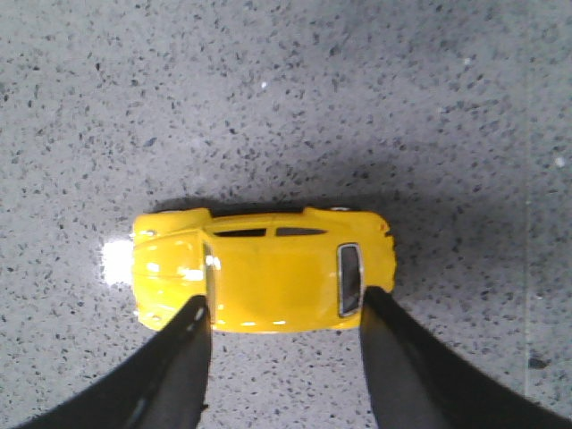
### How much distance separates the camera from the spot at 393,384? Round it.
9 centimeters

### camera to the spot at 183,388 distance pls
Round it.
9 centimeters

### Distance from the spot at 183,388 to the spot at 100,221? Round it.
12 centimeters

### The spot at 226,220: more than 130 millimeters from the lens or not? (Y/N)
Y

